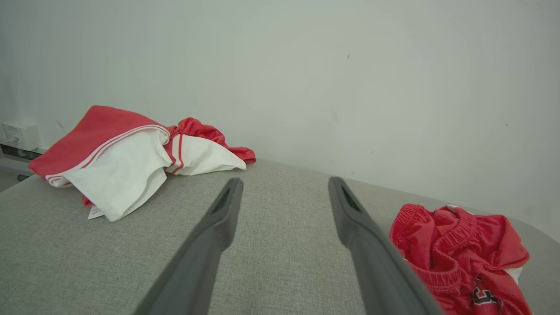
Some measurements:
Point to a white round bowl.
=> This photo doesn't show any white round bowl.
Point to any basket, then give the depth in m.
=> I'd need a view that shows the basket, and this one doesn't.
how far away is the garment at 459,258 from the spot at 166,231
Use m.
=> Around 0.293m, point to point.
